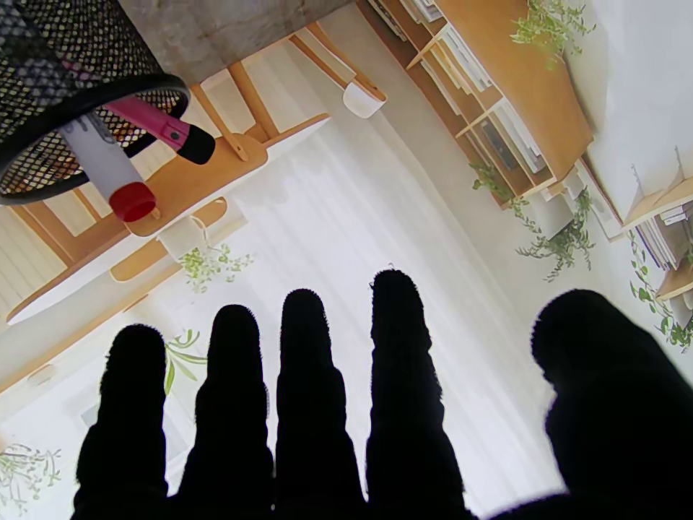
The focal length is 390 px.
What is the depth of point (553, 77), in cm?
59.2
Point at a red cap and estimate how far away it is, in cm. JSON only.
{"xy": [132, 201], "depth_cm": 12.8}
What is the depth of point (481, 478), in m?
0.469
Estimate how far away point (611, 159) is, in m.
0.636
